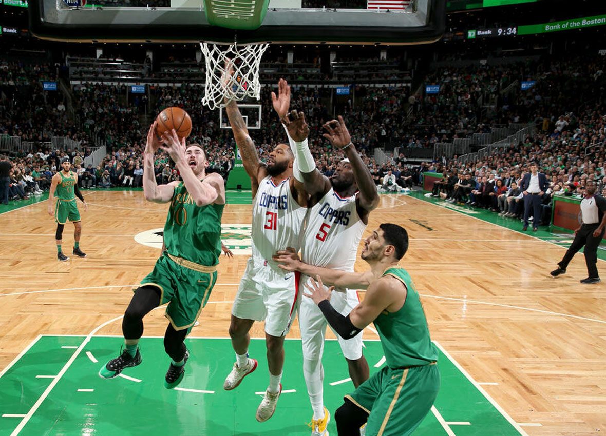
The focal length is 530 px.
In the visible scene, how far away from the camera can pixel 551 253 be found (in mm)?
10961

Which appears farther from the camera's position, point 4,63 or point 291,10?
point 4,63

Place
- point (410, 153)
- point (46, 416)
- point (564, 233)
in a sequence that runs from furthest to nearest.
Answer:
point (410, 153) > point (564, 233) > point (46, 416)

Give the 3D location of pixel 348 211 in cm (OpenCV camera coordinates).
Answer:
(35, -5, 411)

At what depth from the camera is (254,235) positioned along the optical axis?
14.0 ft

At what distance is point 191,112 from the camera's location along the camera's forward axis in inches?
1257

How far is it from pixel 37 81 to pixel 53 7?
3068cm

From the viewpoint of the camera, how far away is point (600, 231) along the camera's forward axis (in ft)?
26.9

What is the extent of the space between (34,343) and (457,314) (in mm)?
4985

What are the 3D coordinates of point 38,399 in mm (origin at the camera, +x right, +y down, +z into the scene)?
(-2187, 1504, 4395)

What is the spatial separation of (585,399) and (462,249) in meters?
6.60

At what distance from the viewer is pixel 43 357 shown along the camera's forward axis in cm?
521

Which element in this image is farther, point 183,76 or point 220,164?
point 183,76

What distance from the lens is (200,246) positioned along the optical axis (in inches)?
173

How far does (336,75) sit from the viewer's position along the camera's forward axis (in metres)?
34.7

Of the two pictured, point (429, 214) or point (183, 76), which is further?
point (183, 76)

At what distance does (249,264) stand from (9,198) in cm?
1683

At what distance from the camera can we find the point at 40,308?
22.0 feet

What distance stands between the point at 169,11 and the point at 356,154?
309cm

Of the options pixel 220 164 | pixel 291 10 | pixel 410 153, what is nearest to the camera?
pixel 291 10

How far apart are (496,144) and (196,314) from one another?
25.6 m

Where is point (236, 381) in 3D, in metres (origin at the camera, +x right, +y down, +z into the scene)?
(-0.56, 1.38, 4.49)

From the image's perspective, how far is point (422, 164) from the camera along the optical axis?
26.4 m
